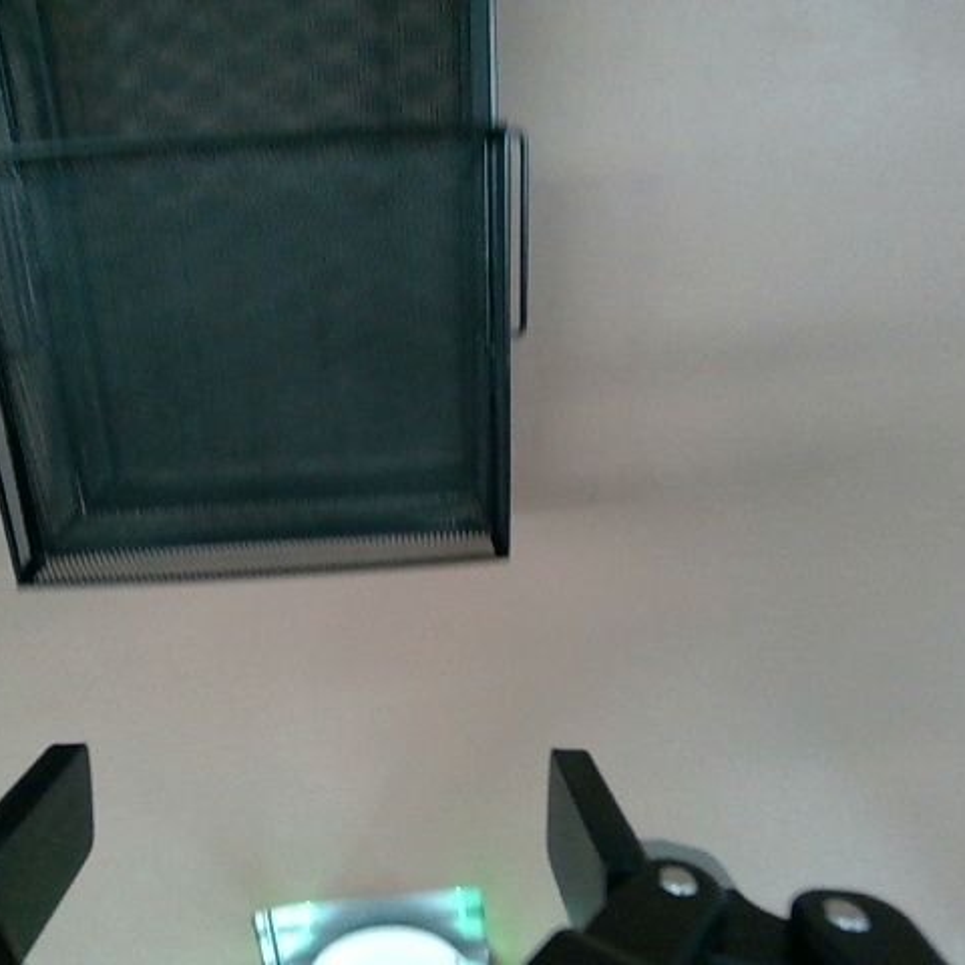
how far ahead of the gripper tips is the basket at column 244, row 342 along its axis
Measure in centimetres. roughly 33.2 cm
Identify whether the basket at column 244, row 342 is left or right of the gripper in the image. left
